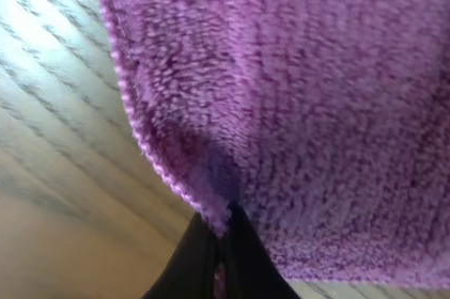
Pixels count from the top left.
depth to the purple cloth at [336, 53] (centimetres)	7.5
the purple cloth left-right offset relative to the gripper (centimetres; use signs: + is right)	+2.6
